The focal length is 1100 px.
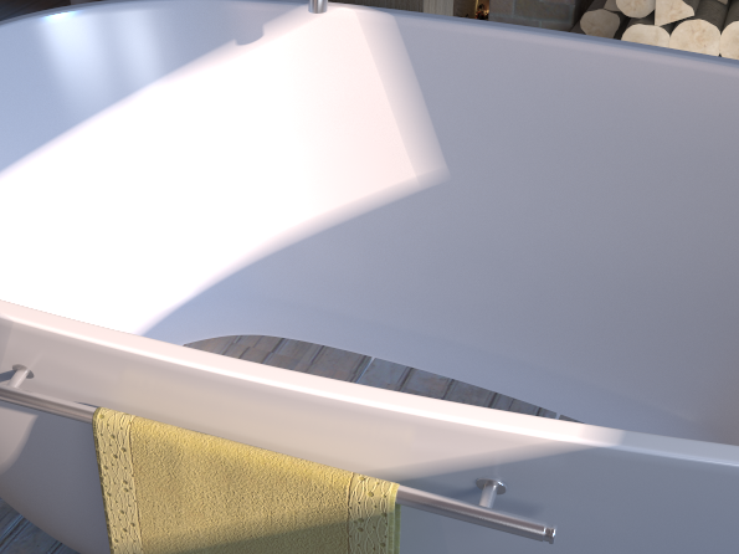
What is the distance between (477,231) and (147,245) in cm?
70

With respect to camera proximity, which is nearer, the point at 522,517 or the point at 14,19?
the point at 522,517

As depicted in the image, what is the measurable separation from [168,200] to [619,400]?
101 centimetres

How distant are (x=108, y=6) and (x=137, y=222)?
46 cm

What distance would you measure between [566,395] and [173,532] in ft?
3.50

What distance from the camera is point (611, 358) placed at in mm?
2150

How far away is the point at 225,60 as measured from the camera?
2280 millimetres

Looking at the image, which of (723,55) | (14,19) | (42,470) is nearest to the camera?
(42,470)

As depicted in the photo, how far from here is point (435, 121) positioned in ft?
7.18

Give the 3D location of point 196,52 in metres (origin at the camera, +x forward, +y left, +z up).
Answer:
(2.28, 0.36, 0.47)

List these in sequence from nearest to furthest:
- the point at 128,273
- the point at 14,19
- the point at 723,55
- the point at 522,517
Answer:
1. the point at 522,517
2. the point at 14,19
3. the point at 128,273
4. the point at 723,55

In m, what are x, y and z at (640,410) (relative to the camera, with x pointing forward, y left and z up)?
(2.12, -0.50, -0.25)

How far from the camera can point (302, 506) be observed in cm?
121

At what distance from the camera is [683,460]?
3.55ft

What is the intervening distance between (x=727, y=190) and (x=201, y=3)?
1085 mm

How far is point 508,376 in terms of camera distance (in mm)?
2225

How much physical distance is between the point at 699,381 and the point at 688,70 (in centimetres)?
56

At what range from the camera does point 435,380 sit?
224cm

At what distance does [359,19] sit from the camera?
218cm

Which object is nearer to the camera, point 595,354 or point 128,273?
point 595,354

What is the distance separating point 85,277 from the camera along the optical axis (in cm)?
226

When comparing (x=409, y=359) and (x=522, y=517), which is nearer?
(x=522, y=517)

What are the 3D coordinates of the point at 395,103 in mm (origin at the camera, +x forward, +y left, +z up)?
(2206, -51, 346)
